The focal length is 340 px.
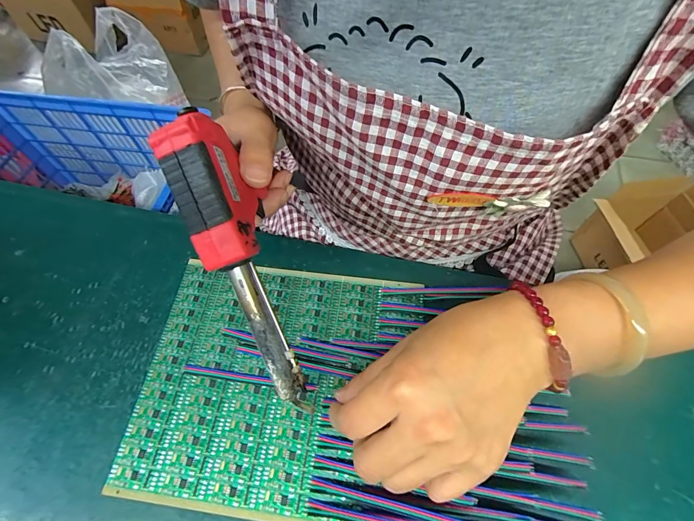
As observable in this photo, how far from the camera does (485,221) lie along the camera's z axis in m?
0.28

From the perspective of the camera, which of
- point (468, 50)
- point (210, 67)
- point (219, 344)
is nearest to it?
point (468, 50)

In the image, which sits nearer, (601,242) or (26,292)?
(26,292)

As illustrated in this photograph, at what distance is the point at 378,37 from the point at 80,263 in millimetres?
294

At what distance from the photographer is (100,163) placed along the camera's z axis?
1081 millimetres

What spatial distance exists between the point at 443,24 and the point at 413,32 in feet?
0.05

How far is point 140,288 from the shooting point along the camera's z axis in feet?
0.92

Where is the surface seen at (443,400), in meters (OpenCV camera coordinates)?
(0.046, 0.066, 0.161)

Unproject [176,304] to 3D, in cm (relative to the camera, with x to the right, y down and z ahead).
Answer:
(-13.5, 3.5, 27.0)

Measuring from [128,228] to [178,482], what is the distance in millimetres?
212

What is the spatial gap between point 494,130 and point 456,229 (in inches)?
4.97

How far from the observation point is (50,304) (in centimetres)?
27.2

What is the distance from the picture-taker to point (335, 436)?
0.23 m

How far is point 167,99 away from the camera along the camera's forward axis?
3.791ft

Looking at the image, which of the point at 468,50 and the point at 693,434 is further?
the point at 693,434

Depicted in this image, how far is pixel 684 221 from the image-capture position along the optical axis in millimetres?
916

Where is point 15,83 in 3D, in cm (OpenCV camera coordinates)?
(-153.6, -81.8, 158.0)

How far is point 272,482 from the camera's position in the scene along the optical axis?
21.5 centimetres

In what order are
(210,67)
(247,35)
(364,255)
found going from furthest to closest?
(210,67) > (364,255) > (247,35)

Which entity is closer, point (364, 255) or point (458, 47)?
point (458, 47)

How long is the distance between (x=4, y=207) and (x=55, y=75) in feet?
3.34

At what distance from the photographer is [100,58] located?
3.535 ft

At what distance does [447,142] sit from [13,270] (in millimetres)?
358
